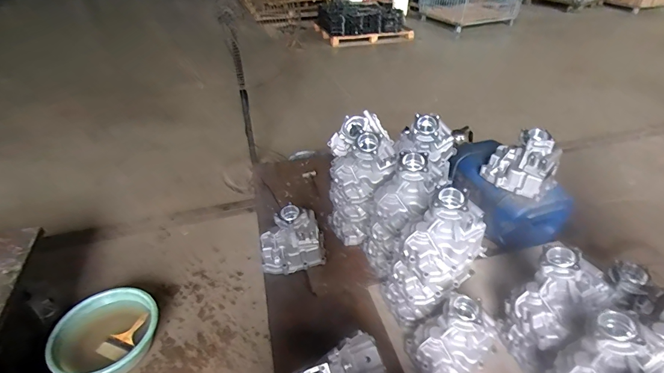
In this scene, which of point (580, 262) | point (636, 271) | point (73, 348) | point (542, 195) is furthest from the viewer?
point (73, 348)

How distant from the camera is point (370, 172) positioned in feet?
4.276

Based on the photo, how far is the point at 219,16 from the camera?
6.624 ft

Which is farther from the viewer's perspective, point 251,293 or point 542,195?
point 251,293

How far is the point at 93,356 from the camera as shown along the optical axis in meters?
1.463

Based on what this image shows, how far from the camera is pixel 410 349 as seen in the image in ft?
3.656

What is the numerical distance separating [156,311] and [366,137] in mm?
1198

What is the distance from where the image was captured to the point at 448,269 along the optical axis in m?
1.017

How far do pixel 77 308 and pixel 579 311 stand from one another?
1.868m

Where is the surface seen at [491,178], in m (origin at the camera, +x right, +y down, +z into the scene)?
(0.613, -0.031, 1.425)

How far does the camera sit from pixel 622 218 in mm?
2152

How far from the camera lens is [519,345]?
107.5 cm

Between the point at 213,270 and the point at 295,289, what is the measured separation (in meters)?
0.868

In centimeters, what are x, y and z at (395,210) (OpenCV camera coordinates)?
(20.1, 7.7, 117.4)

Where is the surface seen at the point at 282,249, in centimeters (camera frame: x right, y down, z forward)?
(-17.8, 23.0, 134.5)

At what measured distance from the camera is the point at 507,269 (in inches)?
53.94

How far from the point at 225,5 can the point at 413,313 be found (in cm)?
178.4

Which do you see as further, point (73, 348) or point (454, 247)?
point (73, 348)

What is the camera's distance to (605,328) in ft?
2.783

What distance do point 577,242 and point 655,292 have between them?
4.499 feet

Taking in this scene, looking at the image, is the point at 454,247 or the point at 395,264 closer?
the point at 454,247

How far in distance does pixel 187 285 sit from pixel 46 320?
1.903ft

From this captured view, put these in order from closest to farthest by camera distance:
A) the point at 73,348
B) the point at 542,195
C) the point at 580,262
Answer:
the point at 580,262
the point at 542,195
the point at 73,348
